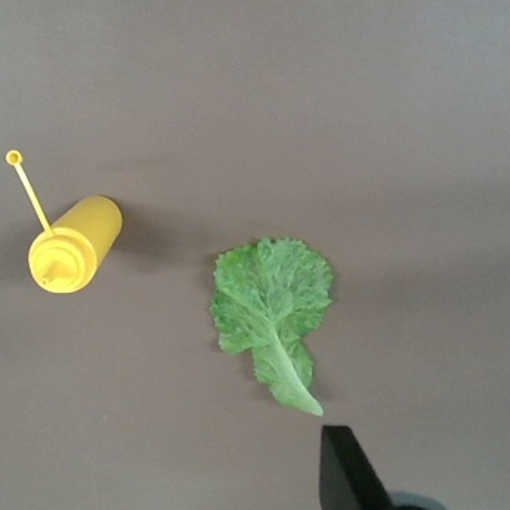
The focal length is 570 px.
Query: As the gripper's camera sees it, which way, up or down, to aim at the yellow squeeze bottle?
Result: up
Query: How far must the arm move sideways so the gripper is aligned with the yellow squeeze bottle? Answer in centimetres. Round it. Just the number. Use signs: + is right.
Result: -7
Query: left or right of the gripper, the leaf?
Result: right
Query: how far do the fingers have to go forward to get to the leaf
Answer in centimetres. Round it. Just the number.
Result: 36
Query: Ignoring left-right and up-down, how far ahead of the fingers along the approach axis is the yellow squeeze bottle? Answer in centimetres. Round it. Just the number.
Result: 22
